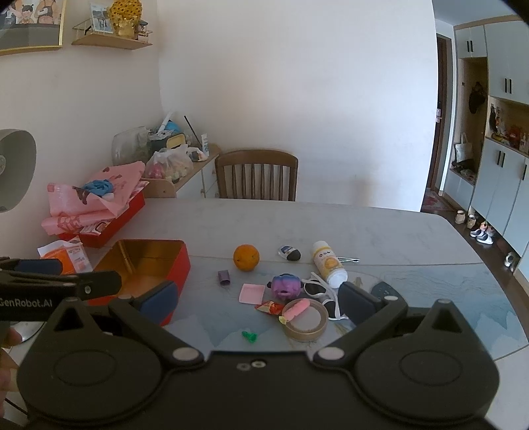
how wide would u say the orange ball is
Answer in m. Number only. 0.053
